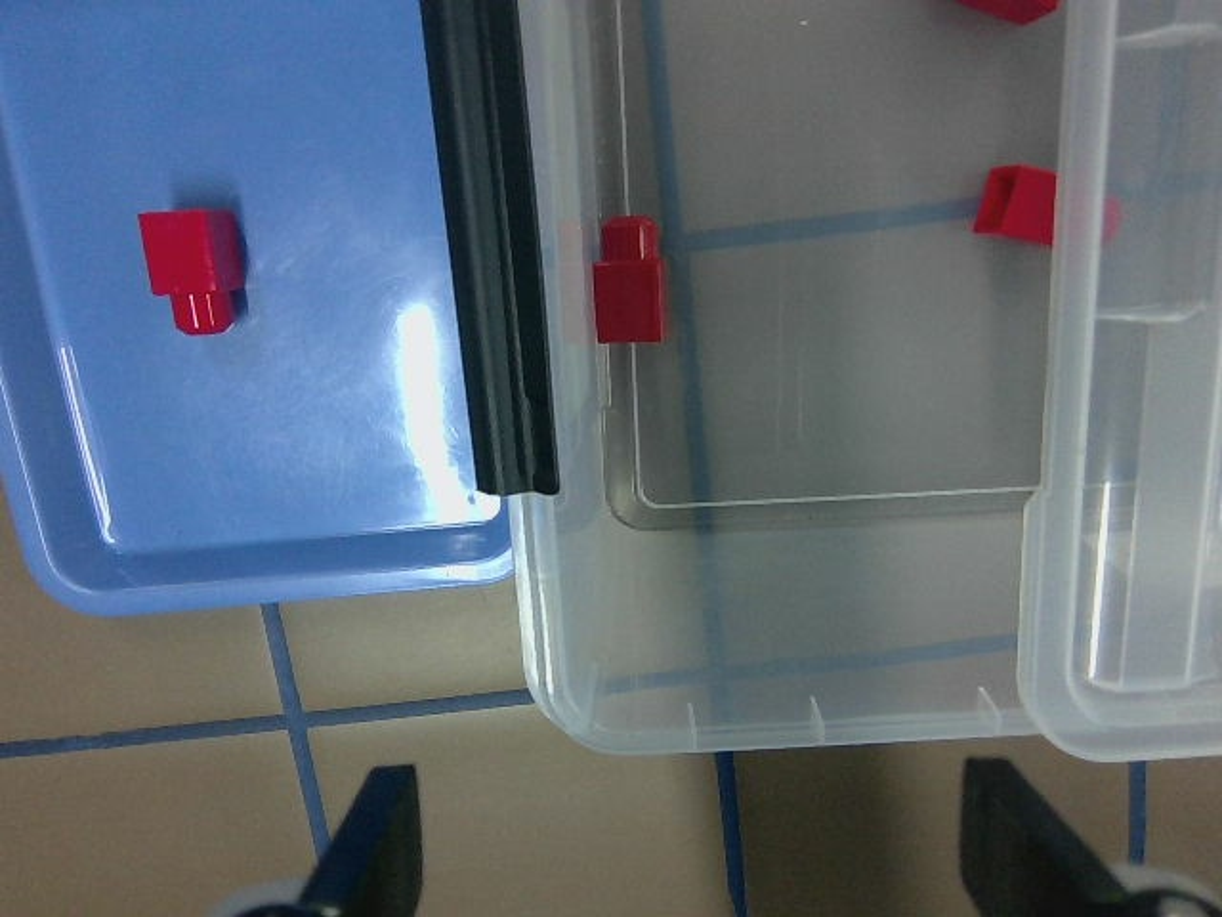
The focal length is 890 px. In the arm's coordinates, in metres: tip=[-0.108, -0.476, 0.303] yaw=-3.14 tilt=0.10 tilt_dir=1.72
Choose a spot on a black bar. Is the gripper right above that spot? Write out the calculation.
Black bar: pixel (472, 39)
Spot straight below the gripper: (634, 447)
Offset right in the picture ≈ -0.048 m
Offset up in the picture ≈ 0.153 m
Picture right, in the arm's axes = (cos(yaw), sin(yaw)) = (cos(-3.14), sin(-3.14)) = (-1.000, -0.002)
Picture up, in the arm's axes = (-sin(yaw), cos(yaw)) = (0.002, -1.000)
Move = offset right · picture right + offset up · picture up = -0.048 · (-1.000, -0.002) + 0.153 · (0.002, -1.000) = (0.048, -0.153) m
Goal = tip + move = (-0.108, -0.476) + (0.048, -0.153) = (-0.060, -0.629) m
Distance to move = √(0.048² + (-0.153)²) = 0.160 m
Lined up (within 0.02 m)? 0.160 ≥ 0.02, so no
